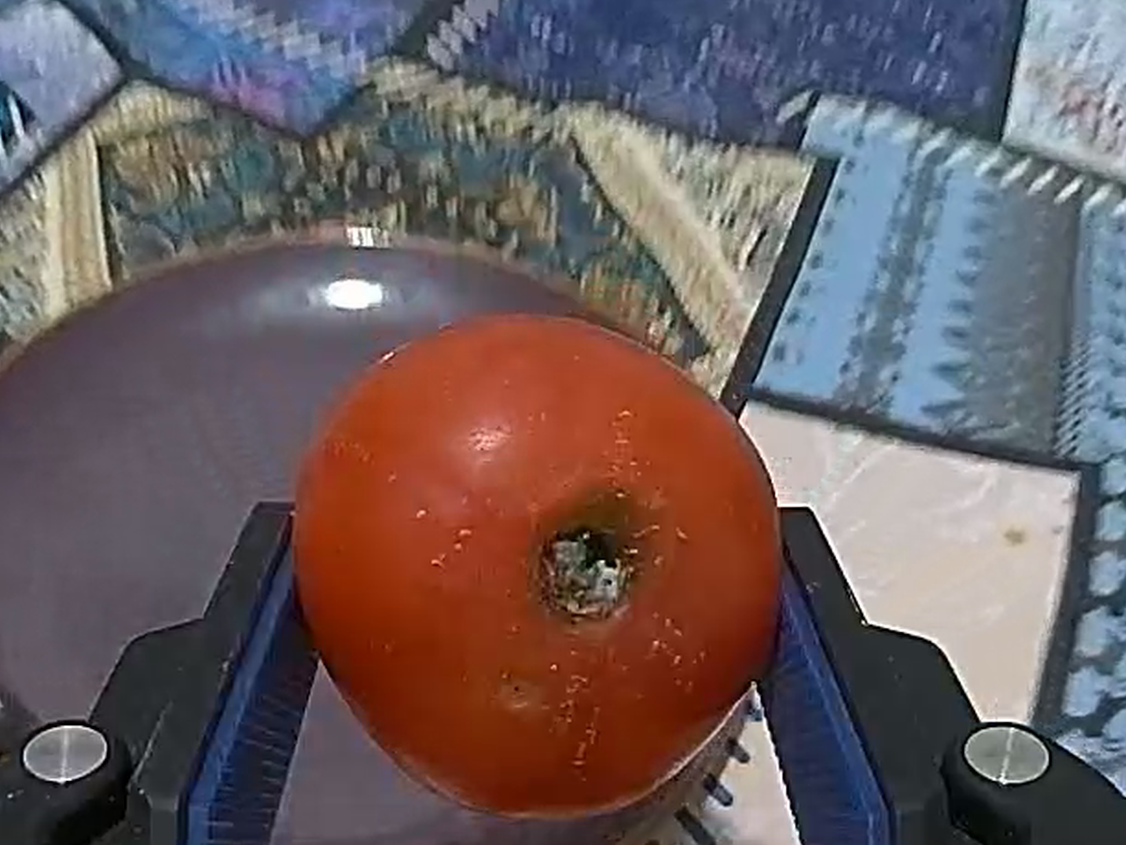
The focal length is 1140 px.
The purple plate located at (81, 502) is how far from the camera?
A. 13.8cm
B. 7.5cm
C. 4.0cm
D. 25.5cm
D
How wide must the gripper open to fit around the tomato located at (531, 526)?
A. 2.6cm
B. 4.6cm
B
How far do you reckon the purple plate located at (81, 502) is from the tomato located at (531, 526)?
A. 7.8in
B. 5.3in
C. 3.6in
A
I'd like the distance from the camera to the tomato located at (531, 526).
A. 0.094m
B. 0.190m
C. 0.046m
A
